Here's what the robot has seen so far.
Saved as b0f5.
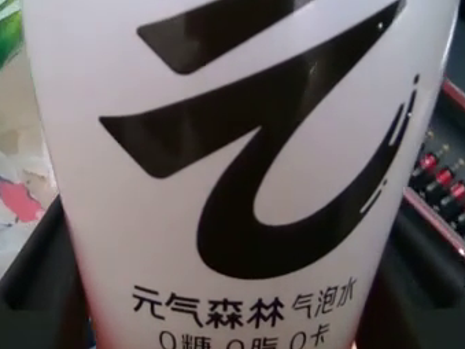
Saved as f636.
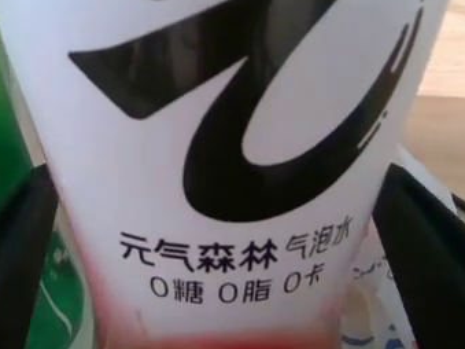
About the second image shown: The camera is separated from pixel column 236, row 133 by 59 millimeters.
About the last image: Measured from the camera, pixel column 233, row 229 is 66 millimeters away.
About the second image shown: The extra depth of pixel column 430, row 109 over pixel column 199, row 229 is 334 millimeters.
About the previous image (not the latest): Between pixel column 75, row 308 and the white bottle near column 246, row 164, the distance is 47 millimeters.
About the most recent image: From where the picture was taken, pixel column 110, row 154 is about 61 millimeters away.
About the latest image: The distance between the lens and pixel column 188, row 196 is 63 millimeters.
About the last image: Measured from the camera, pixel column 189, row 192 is 62 millimeters away.
